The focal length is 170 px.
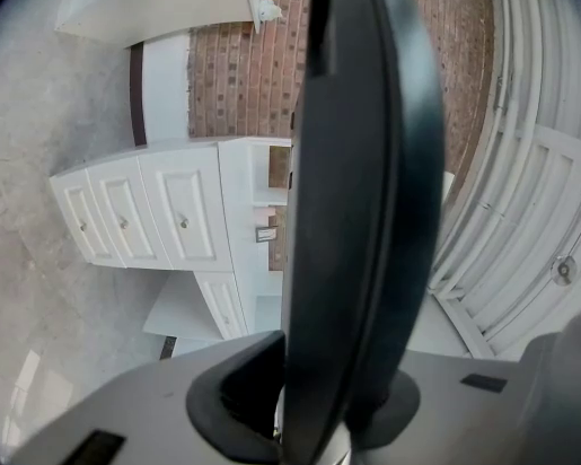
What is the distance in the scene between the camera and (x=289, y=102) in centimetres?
78.1

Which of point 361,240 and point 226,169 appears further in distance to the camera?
point 226,169

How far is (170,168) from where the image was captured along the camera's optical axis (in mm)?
349

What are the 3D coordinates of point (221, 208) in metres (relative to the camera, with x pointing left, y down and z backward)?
(0.173, -0.062, -0.414)

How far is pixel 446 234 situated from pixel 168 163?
206.9 cm

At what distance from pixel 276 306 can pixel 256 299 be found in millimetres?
148

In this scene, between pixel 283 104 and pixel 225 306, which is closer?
pixel 225 306

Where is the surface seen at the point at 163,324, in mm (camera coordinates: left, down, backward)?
(820, 566, -854)

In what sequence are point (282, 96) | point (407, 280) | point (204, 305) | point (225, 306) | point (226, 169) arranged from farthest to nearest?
point (204, 305), point (282, 96), point (225, 306), point (226, 169), point (407, 280)

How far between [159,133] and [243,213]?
0.774m

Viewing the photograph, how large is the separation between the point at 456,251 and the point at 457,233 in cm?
18.2

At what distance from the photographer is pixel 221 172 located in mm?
369

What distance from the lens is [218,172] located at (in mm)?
367

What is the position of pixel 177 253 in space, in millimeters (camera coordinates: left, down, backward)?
(352, 60, -477)

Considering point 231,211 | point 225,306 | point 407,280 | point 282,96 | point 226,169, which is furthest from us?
point 282,96

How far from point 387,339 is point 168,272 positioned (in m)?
1.522

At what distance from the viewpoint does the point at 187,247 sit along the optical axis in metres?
0.469

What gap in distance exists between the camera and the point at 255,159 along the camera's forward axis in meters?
0.863

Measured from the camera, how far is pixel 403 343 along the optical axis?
0.152ft

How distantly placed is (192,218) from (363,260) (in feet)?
1.545

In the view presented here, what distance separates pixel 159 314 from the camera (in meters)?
0.904

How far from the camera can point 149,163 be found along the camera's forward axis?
0.335 m

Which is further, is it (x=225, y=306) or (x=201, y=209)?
(x=225, y=306)
